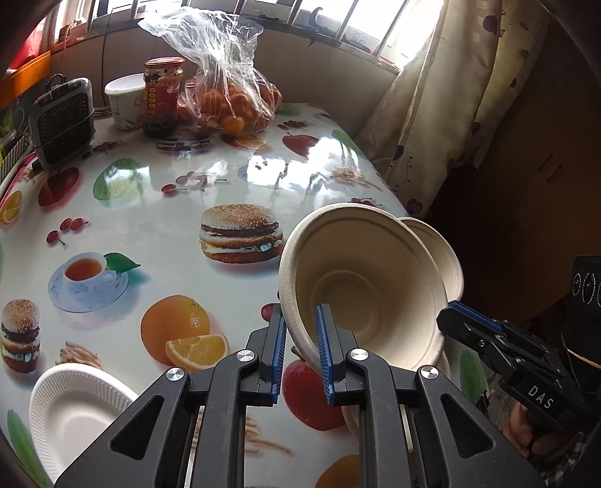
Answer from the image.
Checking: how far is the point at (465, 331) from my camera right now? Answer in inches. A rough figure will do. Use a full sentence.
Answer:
The estimated depth of the point at (465, 331) from the camera is 5 in.
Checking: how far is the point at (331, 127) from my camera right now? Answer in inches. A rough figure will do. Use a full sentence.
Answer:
The estimated depth of the point at (331, 127) from the camera is 19 in.
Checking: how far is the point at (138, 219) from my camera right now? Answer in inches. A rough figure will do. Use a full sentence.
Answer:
The estimated depth of the point at (138, 219) from the camera is 8 in.
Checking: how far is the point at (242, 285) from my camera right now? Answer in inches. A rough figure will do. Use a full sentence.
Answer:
The estimated depth of the point at (242, 285) from the camera is 9 in.
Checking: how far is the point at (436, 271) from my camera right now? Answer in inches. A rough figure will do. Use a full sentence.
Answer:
The estimated depth of the point at (436, 271) from the camera is 6 in.
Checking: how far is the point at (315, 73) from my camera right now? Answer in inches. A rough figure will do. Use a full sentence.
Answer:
The estimated depth of the point at (315, 73) from the camera is 20 in.
